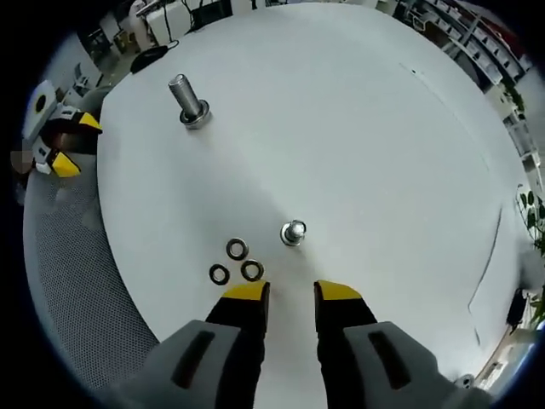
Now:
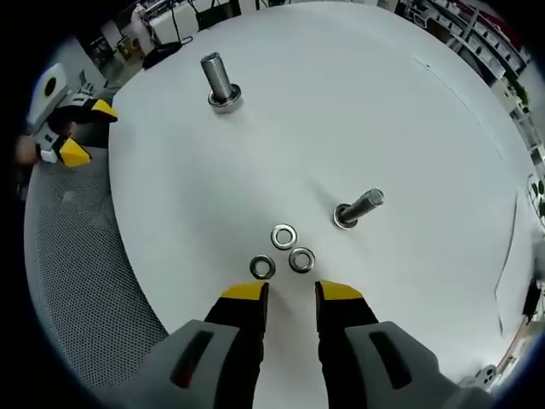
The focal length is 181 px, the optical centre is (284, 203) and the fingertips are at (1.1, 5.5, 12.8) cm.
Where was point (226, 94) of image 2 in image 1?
[195, 111]
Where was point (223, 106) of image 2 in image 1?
[193, 123]
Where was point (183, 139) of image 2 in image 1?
[159, 153]
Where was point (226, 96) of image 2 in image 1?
[195, 113]
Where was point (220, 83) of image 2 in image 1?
[189, 102]
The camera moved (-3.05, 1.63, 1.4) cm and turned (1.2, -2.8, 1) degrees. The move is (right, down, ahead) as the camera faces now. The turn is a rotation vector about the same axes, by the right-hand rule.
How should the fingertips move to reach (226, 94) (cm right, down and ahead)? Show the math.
Match in image 1: (195, 111)
Lens distortion: too large to triangulate
Depth by eye: about 15.0 cm
Right of the camera: about -5.8 cm
Down from the camera: about -11.0 cm
From the fingertips = (right, down, depth) - fingertips = (-5.8, -11.0, 15.0) - (1.1, 5.5, 12.8) = (-6.9, -16.5, 2.2) cm
Would the fingertips close on that exact spot? no
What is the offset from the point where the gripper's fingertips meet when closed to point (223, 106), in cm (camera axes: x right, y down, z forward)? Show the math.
Match in image 1: (193, 123)
Lens distortion: significant, but it mostly cancels in the depth
Corrected for the turn = (193, 123) rotated by (-1.2, 2.8, -1) degrees = (203, 131)
Shift in y = 131 - 106 = 25 px
Pixels from centre = 131 - 203 = -72 px
Depth = (focal length * move down - pixels from centre * move ahead) / shift = (181 * 1.63 - (-72) * 1.4) / 25 = (295.03 - (-100.8)) / 25 = 395.83 / 25 = 15.8 cm
Right of the camera: about -6.2 cm
Down from the camera: about -9.9 cm
From the fingertips = (right, down, depth) - fingertips = (-6.2, -9.9, 15.8) - (1.1, 5.5, 12.8) = (-7.3, -15.4, 3.0) cm
Would the fingertips close on that exact spot? no
